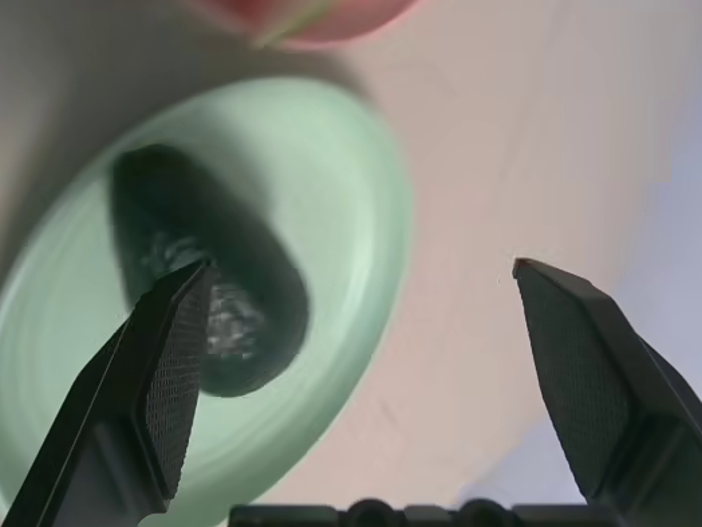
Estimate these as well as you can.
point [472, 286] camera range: 37.0 centimetres
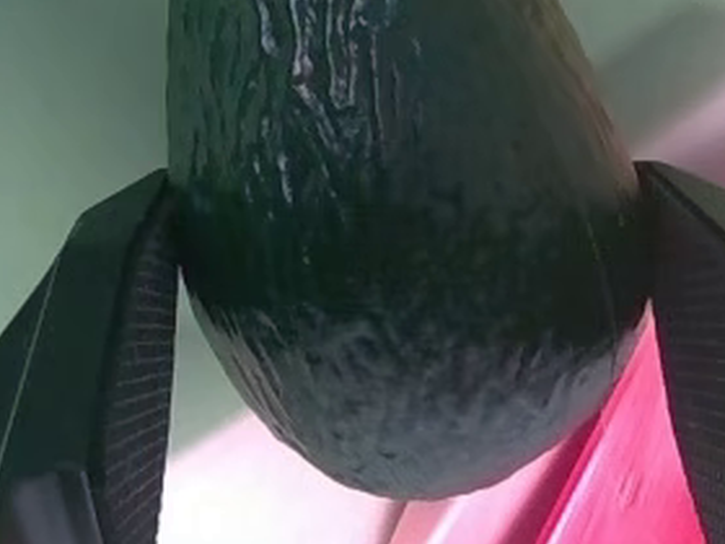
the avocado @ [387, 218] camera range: 10.2 centimetres
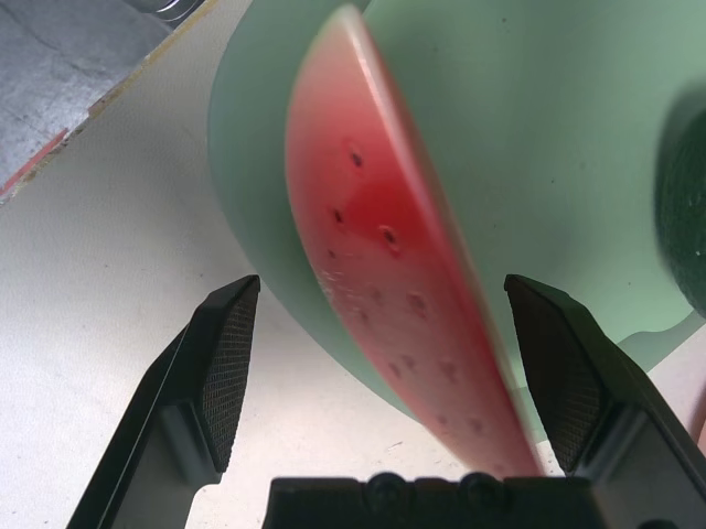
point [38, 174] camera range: 13.4 centimetres
